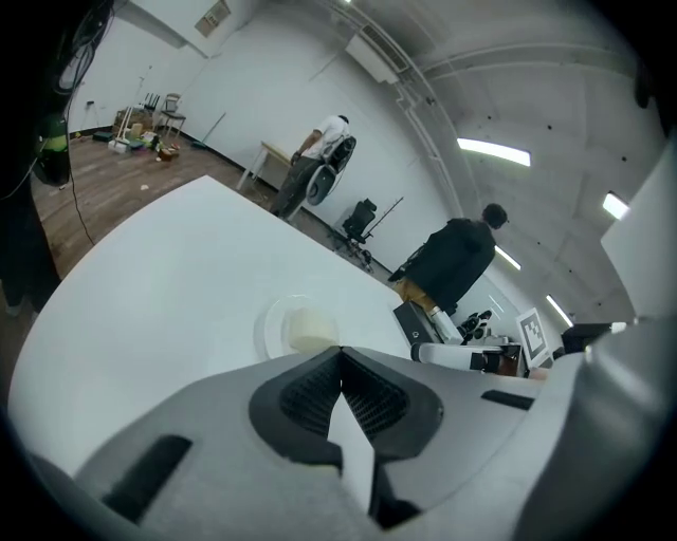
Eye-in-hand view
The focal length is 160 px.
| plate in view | Yes |
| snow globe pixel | No snow globe in view |
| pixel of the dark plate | Not found |
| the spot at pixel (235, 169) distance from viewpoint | 2.3m |
